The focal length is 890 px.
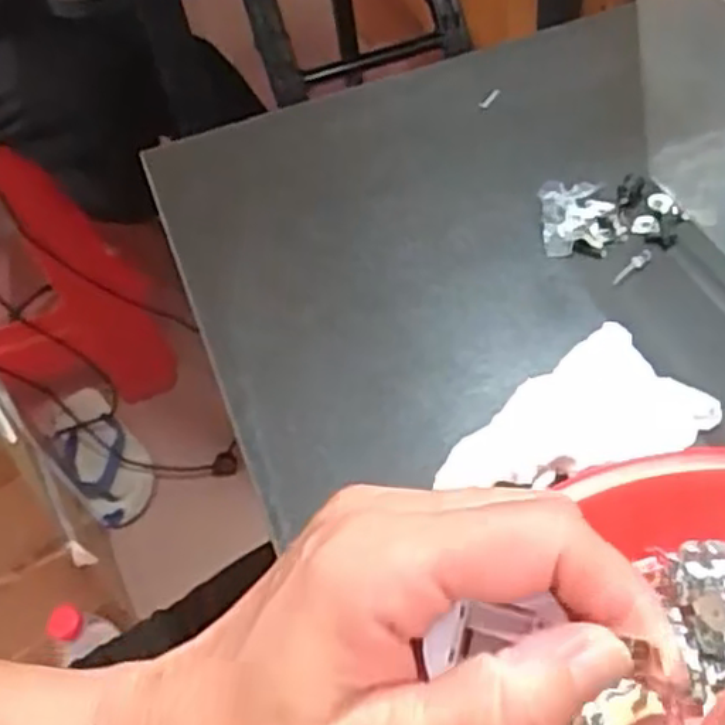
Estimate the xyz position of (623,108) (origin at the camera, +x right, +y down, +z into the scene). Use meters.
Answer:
(0.140, -0.136, 0.456)

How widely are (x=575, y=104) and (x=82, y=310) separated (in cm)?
79.6

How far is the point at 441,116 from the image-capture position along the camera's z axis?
0.48 metres

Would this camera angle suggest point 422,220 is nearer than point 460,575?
No

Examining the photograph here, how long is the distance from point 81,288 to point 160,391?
0.23 metres

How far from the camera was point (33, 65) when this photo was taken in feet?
2.71

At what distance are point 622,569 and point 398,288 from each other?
22.7 cm

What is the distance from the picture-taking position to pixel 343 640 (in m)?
0.19

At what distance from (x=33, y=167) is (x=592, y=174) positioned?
693 millimetres

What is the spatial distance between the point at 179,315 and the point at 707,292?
0.90 metres

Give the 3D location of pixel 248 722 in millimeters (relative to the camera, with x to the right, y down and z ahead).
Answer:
(-23, 73, 193)

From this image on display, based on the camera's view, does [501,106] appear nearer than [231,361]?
No

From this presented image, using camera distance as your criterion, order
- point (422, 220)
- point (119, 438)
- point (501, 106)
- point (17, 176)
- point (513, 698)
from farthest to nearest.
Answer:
point (119, 438), point (17, 176), point (501, 106), point (422, 220), point (513, 698)

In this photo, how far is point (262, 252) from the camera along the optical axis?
0.43 m

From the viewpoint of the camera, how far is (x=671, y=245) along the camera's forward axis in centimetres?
40.8

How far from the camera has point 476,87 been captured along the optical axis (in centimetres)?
48.9

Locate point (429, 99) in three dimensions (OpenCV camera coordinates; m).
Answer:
(0.038, -0.149, 0.488)

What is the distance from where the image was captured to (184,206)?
17.73 inches

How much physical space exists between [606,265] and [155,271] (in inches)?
34.47

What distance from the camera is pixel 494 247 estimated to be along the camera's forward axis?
418mm

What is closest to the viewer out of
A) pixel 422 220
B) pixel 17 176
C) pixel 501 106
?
pixel 422 220

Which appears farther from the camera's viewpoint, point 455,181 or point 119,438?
point 119,438

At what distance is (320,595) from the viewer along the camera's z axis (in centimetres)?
19.6
